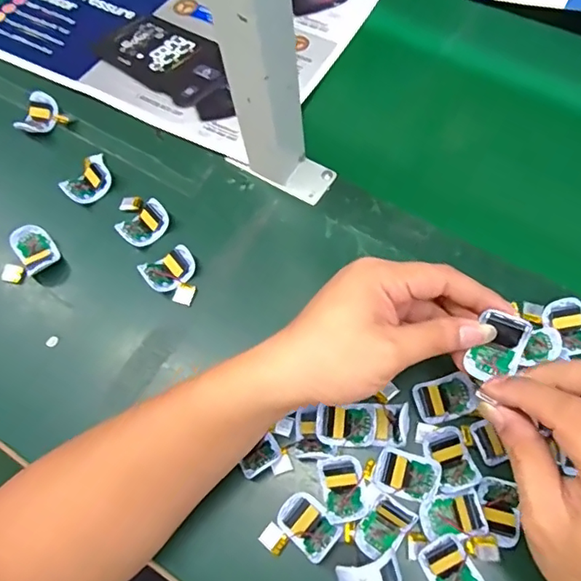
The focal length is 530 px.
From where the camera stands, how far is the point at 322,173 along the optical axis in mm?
473

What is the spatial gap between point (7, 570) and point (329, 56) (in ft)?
1.67

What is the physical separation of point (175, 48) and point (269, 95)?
0.25 meters

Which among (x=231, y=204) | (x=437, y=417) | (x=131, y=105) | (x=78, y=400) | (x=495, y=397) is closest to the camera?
(x=495, y=397)

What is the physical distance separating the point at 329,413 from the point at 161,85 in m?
0.37

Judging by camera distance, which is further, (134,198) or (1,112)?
(1,112)

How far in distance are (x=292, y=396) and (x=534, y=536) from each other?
14.5 centimetres

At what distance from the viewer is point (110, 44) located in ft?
1.86

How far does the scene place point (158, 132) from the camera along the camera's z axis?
1.694 feet

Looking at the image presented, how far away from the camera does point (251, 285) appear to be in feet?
1.46

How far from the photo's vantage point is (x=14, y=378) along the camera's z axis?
17.37 inches

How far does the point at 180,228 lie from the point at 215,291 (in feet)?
0.23

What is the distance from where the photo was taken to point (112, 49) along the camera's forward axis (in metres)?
0.56

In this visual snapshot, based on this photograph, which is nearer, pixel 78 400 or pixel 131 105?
pixel 78 400

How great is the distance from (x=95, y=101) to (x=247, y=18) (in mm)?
274

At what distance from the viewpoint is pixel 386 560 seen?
13.06 inches

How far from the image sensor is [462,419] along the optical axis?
1.228 feet

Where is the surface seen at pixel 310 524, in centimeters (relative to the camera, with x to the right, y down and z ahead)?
(1.4, 16.0, 36.0)

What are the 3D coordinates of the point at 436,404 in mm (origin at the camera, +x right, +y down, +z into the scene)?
(106, 83, 380)

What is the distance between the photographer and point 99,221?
476 mm

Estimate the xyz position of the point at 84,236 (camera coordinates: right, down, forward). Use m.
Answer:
(-0.181, -0.047, 0.473)

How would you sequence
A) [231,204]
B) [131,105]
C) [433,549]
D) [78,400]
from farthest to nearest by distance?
[131,105]
[231,204]
[78,400]
[433,549]

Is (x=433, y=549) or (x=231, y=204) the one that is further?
(x=231, y=204)
